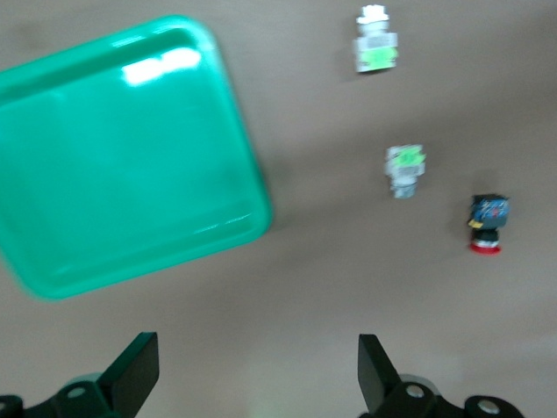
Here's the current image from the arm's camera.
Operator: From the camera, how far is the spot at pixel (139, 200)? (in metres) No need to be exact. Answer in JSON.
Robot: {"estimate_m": 0.43}
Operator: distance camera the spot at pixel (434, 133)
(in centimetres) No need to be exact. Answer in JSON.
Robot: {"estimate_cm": 42}
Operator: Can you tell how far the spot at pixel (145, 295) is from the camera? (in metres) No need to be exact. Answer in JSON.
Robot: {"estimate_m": 0.48}
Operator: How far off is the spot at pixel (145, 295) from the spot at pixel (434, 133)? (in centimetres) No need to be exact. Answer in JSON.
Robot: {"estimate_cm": 45}
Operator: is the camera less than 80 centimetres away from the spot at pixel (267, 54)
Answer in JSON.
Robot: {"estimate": true}
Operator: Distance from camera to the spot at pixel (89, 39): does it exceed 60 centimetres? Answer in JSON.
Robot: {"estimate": false}
